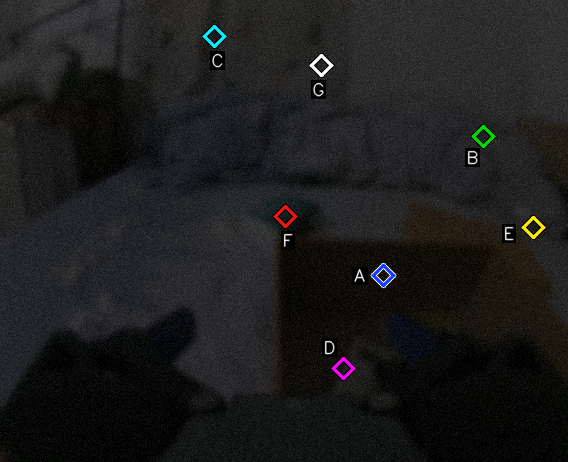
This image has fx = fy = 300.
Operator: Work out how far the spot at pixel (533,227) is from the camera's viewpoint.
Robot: 68.0 cm
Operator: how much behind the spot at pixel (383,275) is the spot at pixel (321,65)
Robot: 84.5 cm
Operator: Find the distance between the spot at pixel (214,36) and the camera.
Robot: 113.3 cm
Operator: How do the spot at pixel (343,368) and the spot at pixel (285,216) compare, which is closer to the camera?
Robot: The spot at pixel (343,368)
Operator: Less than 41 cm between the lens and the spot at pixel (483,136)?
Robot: No
